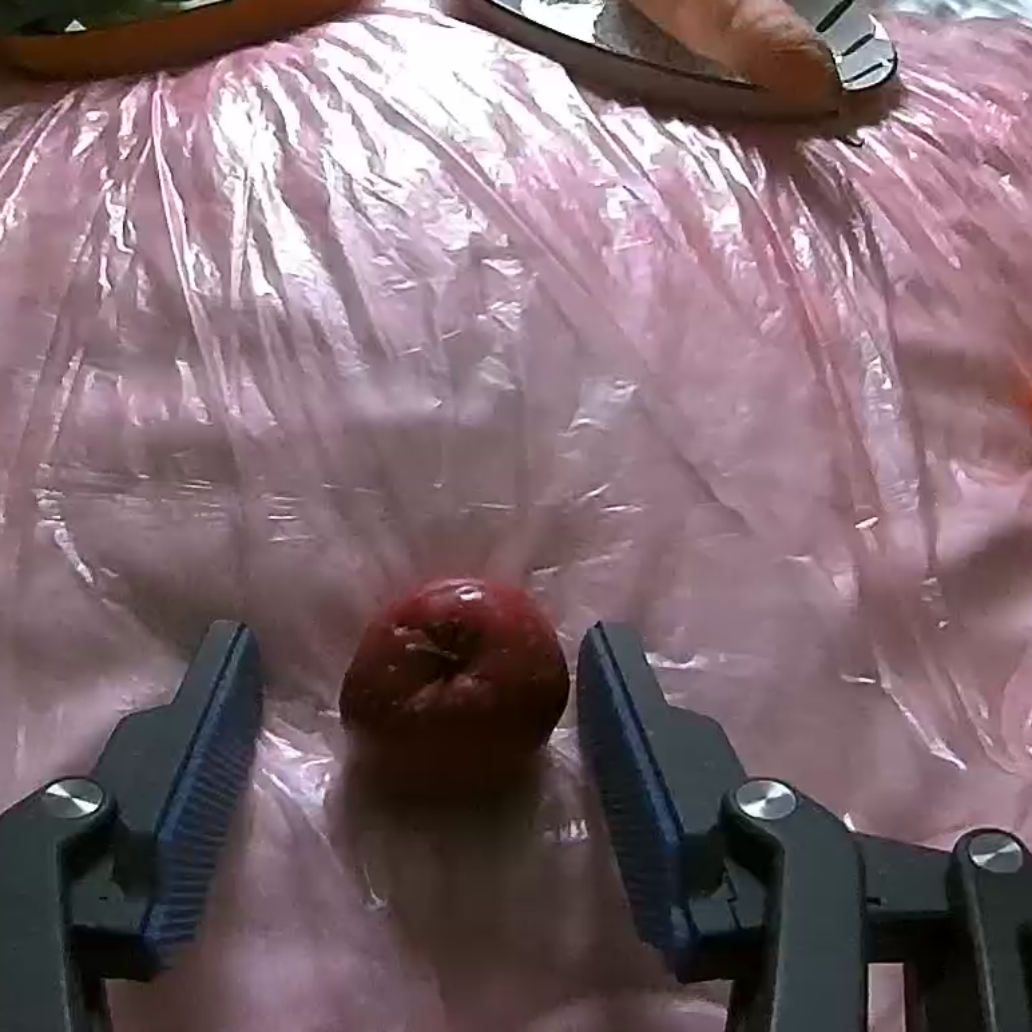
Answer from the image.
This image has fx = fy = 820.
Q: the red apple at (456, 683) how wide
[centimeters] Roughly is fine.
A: 3 cm
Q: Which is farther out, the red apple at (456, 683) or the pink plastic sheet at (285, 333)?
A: the pink plastic sheet
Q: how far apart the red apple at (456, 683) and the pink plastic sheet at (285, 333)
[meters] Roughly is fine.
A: 0.08 m
